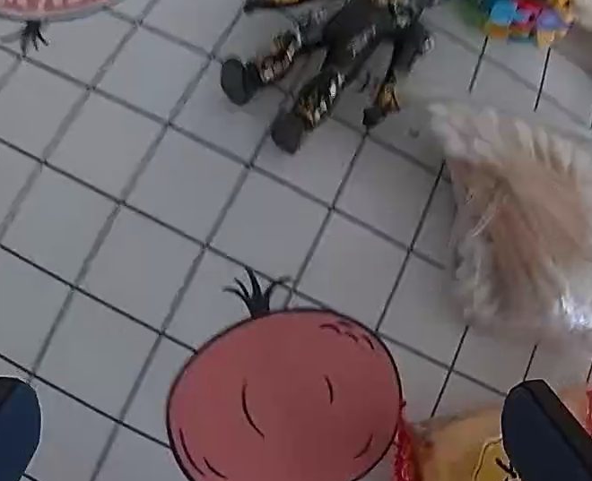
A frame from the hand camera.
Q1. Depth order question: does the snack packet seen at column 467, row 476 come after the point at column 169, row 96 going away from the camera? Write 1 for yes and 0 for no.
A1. 0

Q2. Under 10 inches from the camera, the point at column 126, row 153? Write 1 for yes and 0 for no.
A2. 1

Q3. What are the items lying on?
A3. They are lying on a flat white or light grey surface.

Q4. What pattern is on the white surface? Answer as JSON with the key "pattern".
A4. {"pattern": "grid of dark lines"}

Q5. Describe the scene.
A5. A pink cartoon-like face with a tuft of black hair lies near the bottom of the view, with part of a similar pink item at the top left. A dark toy figure with gold-coloured details lies at the top, near something multicoloured, and a clear plastic package with pale contents is on the right. Two dark gripper fingers show at the lower left and right edges.

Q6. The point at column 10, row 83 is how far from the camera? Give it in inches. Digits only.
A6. 6.7

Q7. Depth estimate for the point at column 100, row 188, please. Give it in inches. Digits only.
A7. 6.7

